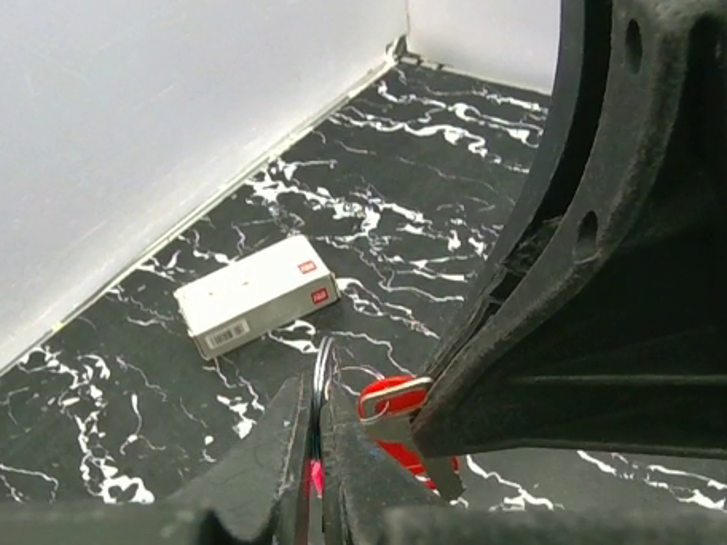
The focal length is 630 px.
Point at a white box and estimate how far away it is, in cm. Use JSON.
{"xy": [265, 290], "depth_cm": 46.3}
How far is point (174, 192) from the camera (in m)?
0.605
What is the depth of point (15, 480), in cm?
43.5
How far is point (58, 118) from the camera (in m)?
0.500
